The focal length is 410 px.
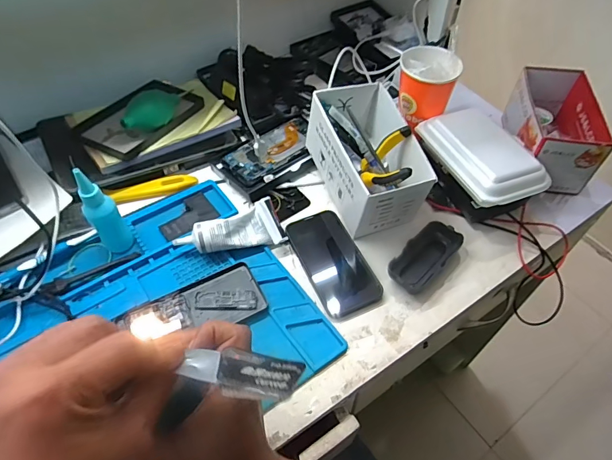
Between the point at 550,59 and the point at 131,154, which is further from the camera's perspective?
the point at 550,59

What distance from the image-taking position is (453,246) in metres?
0.52

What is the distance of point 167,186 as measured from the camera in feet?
1.98

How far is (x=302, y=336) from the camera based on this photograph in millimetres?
460

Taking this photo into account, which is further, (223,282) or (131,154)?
(131,154)

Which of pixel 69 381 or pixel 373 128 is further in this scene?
pixel 373 128

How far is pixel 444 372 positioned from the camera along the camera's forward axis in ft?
3.64

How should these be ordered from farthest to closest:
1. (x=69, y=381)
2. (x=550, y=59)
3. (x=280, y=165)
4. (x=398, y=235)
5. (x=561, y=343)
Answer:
1. (x=550, y=59)
2. (x=561, y=343)
3. (x=280, y=165)
4. (x=398, y=235)
5. (x=69, y=381)

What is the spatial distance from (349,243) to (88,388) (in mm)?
383

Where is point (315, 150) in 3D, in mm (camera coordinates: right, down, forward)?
(16, -113, 602)

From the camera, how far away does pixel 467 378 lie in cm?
111.0

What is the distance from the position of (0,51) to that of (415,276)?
65.4 cm

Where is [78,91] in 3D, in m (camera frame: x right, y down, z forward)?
(-0.359, -0.218, 0.698)

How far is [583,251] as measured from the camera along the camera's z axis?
4.506ft

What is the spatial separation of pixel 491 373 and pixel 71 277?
1.22 metres

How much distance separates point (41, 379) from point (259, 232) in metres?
0.36

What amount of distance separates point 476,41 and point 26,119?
61.88 inches

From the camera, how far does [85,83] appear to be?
0.70m

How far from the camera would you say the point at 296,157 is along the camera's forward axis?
2.079 ft

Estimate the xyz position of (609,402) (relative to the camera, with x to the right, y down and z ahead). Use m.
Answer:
(0.891, 0.503, 1.093)

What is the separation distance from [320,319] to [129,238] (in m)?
0.27

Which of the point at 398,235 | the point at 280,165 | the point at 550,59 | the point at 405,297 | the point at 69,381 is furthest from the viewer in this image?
the point at 550,59

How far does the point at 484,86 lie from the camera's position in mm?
1677
